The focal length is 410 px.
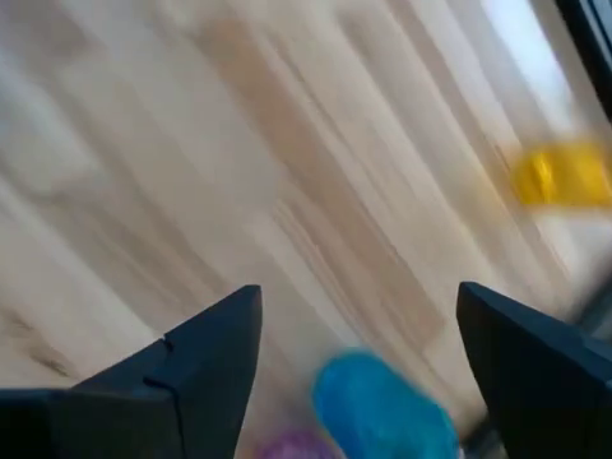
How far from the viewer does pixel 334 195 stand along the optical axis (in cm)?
29.6

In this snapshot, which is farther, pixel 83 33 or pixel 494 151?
pixel 494 151

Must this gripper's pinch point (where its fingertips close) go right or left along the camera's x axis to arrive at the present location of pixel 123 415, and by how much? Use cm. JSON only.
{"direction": "left", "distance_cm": 3.5}

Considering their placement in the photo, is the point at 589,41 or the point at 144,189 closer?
the point at 144,189

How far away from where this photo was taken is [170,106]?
258 mm

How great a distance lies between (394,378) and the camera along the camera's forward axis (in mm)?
283

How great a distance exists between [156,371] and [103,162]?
0.22 meters

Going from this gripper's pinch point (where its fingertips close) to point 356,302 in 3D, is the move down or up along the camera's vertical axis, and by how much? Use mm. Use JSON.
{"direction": "down", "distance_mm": 36}

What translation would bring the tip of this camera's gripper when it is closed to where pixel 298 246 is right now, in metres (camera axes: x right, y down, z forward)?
(-0.020, -0.007, 0.182)

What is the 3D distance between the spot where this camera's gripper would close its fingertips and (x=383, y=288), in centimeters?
21.1

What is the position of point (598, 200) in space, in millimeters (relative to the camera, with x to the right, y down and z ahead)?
(213, -21, 290)

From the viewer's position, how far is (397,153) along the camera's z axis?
0.31 metres

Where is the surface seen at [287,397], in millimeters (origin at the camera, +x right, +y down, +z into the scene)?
(-13, 120, 296)

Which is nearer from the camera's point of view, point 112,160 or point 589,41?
point 112,160

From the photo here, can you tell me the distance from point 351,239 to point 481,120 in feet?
0.48

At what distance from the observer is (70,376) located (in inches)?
9.95

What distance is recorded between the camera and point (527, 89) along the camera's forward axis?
34.1 cm

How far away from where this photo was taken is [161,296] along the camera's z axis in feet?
0.87

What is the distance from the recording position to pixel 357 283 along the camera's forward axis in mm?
307

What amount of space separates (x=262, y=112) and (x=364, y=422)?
8.27 inches

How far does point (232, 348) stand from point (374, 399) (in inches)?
8.36

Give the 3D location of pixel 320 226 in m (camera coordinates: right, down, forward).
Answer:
(0.011, -0.002, 0.294)

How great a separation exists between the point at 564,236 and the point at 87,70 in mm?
395

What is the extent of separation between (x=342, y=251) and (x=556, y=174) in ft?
0.61

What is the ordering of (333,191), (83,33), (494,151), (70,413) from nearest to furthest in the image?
(70,413) → (83,33) → (333,191) → (494,151)

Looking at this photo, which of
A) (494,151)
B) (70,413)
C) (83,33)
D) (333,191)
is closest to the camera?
(70,413)

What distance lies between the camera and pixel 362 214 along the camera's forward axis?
303 mm
